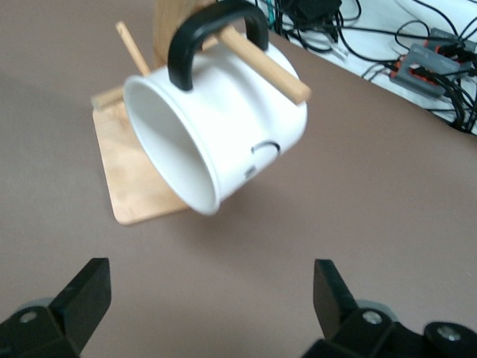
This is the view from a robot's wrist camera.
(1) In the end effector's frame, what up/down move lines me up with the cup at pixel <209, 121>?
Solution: 7.4 cm up
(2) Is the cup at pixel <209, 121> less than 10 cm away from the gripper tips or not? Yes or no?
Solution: yes
